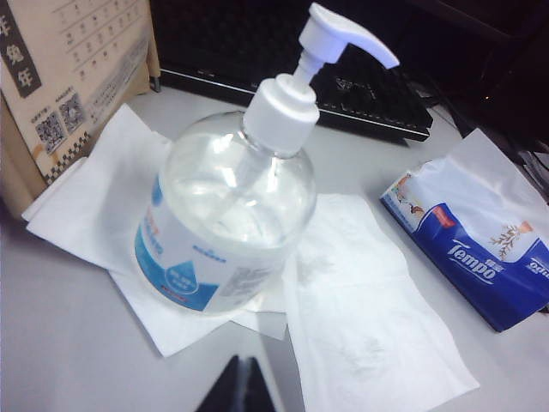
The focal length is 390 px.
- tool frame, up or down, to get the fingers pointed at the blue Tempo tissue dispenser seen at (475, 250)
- Down
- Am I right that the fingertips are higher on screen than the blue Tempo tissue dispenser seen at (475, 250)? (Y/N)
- N
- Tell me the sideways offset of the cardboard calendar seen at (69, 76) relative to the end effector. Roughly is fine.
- Left by 4 in
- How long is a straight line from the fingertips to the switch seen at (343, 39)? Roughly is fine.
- About 5 in
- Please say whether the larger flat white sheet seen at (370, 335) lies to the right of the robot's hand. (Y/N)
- Y
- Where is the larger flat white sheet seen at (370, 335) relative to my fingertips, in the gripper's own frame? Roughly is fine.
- Right by 3 in; down by 5 in; forward by 5 in
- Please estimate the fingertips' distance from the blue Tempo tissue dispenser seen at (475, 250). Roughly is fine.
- About 12 in
